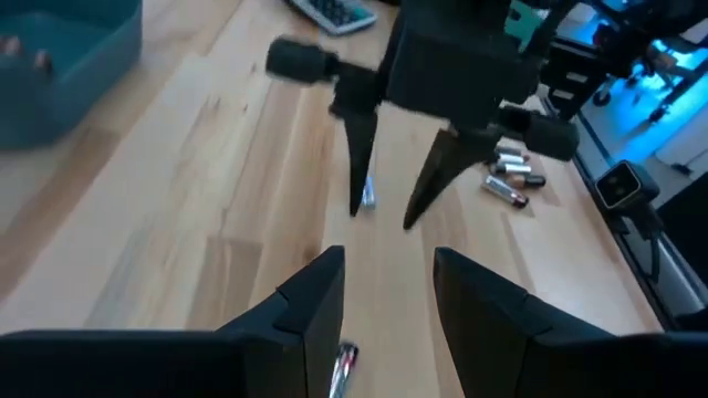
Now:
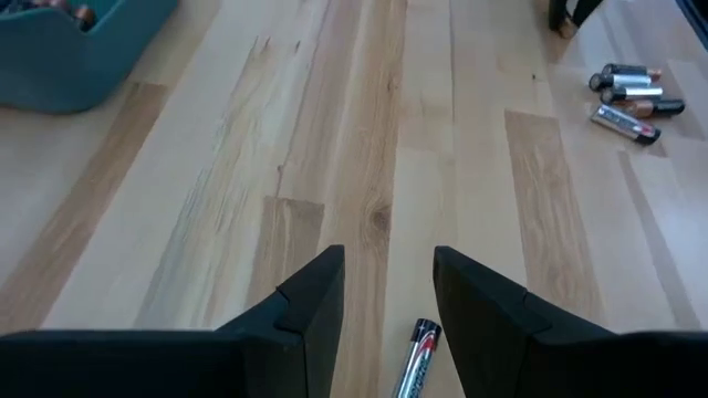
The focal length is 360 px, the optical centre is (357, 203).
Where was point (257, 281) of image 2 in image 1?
[197, 310]
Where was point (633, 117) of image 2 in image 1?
[510, 187]
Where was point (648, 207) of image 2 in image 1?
[521, 256]
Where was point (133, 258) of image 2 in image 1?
[74, 288]
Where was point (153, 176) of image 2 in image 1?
[100, 213]
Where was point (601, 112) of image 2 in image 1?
[488, 181]
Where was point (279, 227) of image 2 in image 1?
[220, 263]
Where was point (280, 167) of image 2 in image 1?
[224, 211]
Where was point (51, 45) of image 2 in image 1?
[18, 90]
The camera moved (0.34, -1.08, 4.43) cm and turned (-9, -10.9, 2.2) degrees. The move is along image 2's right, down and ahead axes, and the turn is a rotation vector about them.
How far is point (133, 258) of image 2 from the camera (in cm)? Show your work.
In image 1: (74, 288)
Lens distortion: small
Corrected for the turn = (74, 288) rotated by (9, 10.9, -2.2) degrees = (178, 232)
Parallax in x = 178 - 133 = 45 px
Pixels from centre = 178 - 357 = -179 px
Depth = (focal length × move right - pixels from centre × move ahead) / parallax = (360 × 0.34 - (-179) × 4.43) / 45 = (122.4 - (-792.97)) / 45 = 915.37 / 45 = 20.3 cm
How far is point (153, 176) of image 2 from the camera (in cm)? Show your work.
In image 1: (100, 213)
Lens distortion: small
Corrected for the turn = (100, 213) rotated by (9, 10.9, -2.2) degrees = (190, 166)
Parallax in x = 190 - 153 = 37 px
Pixels from centre = 190 - 357 = -167 px
Depth = (focal length × move right - pixels from centre × move ahead) / parallax = (360 × 0.34 - (-167) × 4.43) / 37 = (122.4 - (-739.81)) / 37 = 862.21 / 37 = 23.3 cm
